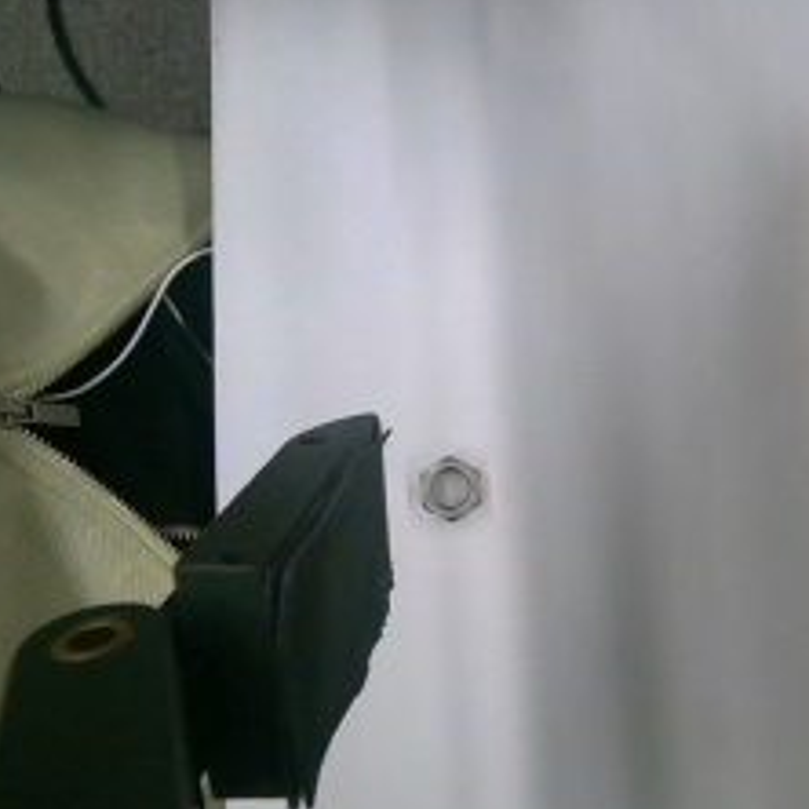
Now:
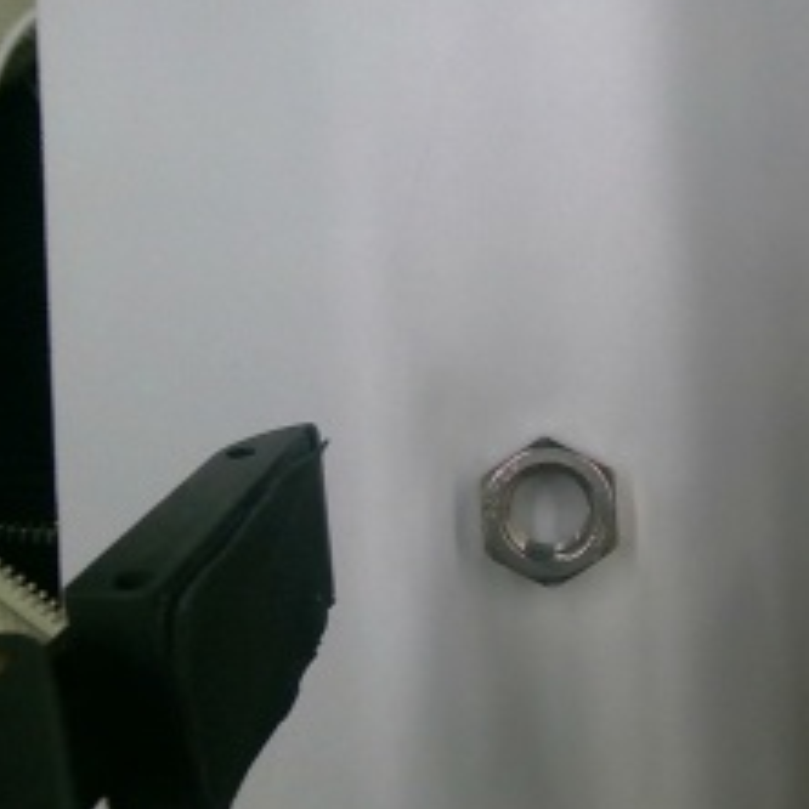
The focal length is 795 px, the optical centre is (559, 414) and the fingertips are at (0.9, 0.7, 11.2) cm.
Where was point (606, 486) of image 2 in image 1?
[476, 478]
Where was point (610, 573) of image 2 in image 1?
[479, 519]
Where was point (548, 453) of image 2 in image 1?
[450, 462]
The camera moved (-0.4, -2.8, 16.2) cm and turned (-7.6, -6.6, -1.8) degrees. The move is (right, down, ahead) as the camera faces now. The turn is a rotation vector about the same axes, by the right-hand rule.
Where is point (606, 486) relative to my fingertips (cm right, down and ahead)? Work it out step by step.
Same point in image 1: (476, 478)
Lens distortion: small
With the camera's turn undone = (476, 478) rotated by (7.6, 6.6, 1.8) degrees = (568, 371)
Shift in y = 371 - 486 = -115 px
Pixels from centre = 371 - 414 = -43 px
Depth = (focal length · move down - pixels from centre · move ahead) / shift = (795 · (-2.8) - (-43) · 16.2) / (-115) = (-2226 - (-696.6)) / (-115) = -1529.4 / (-115) = 13.3 cm
Right of the camera = (x - centre x) · depth / focal length = (606 - 559) · 13.3 / 795 = 0.8 cm
Down from the camera = (y - centre y) · depth / focal length = (486 - 414) · 13.3 / 795 = 1.2 cm
Offset = (right, down, depth) - fingertips = (0.8, 1.2, 13.3) - (0.9, 0.7, 11.2) = (-0.1, 0.5, 2.1) cm
If I closed now, would that point be between the fingertips? no
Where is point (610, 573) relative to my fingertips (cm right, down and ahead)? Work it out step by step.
Same point in image 1: (479, 519)
Lens distortion: small
With the camera's turn undone = (479, 519) rotated by (7.6, 6.6, 1.8) degrees = (570, 411)
Shift in y = 411 - 573 = -162 px
Pixels from centre = 411 - 414 = -3 px
Depth = (focal length · move down - pixels from centre · move ahead) / shift = (795 · (-2.8) - (-3) · 16.2) / (-162) = (-2226 - (-48.6)) / (-162) = -2177.4 / (-162) = 13.4 cm
Right of the camera = (x - centre x) · depth / focal length = (610 - 559) · 13.4 / 795 = 0.9 cm
Down from the camera = (y - centre y) · depth / focal length = (573 - 414) · 13.4 / 795 = 2.7 cm
Offset = (right, down, depth) - fingertips = (0.9, 2.7, 13.4) - (0.9, 0.7, 11.2) = (0.0, 2.0, 2.2) cm
If I closed now, would that point be between the fingertips? no
